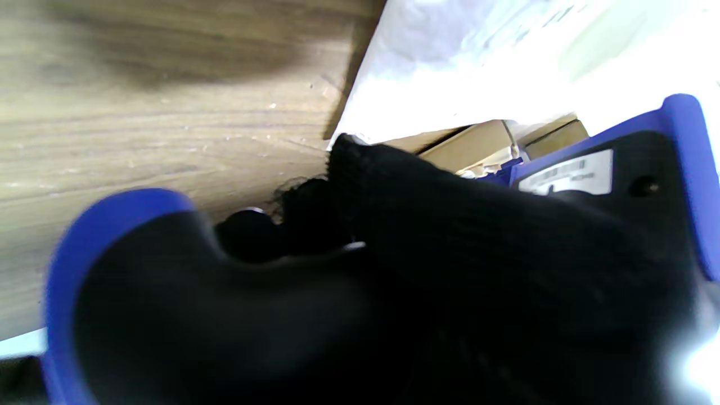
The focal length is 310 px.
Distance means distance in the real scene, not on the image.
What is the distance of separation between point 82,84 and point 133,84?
11mm

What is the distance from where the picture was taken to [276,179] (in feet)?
0.65

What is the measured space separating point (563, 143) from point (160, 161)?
0.49 metres

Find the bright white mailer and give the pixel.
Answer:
(506,68)

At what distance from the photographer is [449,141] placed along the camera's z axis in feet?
0.85

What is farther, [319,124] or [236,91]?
[319,124]

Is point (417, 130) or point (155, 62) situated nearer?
point (155, 62)

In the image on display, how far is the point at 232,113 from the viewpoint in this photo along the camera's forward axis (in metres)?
0.12

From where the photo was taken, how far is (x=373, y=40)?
10.9cm

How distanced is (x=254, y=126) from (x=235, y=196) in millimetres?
79

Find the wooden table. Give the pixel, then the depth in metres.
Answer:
(140, 112), 0.100 metres

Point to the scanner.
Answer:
[618,185]

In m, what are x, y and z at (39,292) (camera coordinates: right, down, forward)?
(-0.244, 0.070, 0.226)

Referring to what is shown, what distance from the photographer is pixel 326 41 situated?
4.08 inches

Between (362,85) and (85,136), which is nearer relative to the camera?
(85,136)

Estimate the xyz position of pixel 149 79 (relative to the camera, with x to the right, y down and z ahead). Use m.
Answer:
(-0.063, -0.035, 0.089)

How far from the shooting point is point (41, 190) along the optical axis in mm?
116

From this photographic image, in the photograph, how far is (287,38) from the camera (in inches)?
3.76

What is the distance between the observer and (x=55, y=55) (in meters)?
0.07

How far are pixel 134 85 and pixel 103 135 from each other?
0.03 m
